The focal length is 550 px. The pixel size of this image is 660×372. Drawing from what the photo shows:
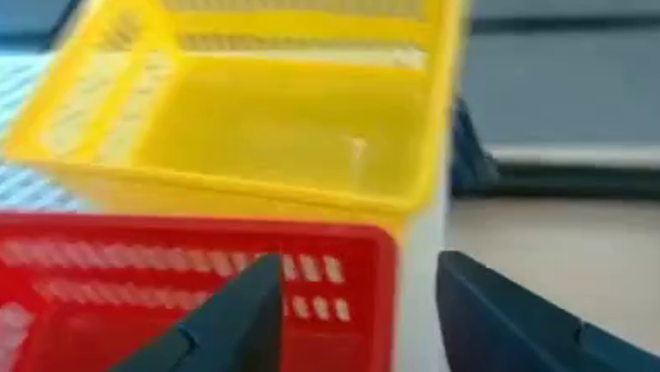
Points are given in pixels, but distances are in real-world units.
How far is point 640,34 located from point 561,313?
1.619 meters

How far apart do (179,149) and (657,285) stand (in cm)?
28.1

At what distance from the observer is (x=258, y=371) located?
0.078 meters

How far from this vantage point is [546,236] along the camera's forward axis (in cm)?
35.4

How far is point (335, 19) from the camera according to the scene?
269 millimetres

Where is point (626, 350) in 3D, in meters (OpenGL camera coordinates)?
(0.037, -0.020, -0.069)

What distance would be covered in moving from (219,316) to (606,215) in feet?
1.115

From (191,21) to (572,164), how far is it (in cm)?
26.2

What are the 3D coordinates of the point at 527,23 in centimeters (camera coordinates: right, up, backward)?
(54.1, 44.7, -153.2)

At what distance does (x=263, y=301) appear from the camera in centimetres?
8.1

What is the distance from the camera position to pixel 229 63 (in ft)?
0.953

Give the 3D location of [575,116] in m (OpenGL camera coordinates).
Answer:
(0.582, 0.164, -1.327)

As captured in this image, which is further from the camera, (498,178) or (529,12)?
(529,12)

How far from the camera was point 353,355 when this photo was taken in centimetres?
19.4

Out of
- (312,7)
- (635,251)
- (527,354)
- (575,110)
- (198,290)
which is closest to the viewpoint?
(527,354)

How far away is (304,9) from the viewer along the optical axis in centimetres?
26.8

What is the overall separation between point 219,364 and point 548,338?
0.042 m

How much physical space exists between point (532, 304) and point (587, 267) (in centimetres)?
28.8

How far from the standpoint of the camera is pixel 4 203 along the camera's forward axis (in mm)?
254

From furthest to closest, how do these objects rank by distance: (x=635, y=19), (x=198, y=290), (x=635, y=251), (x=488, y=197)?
1. (x=635, y=19)
2. (x=488, y=197)
3. (x=635, y=251)
4. (x=198, y=290)

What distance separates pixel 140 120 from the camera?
0.897 ft

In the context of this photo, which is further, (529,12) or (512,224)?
(529,12)
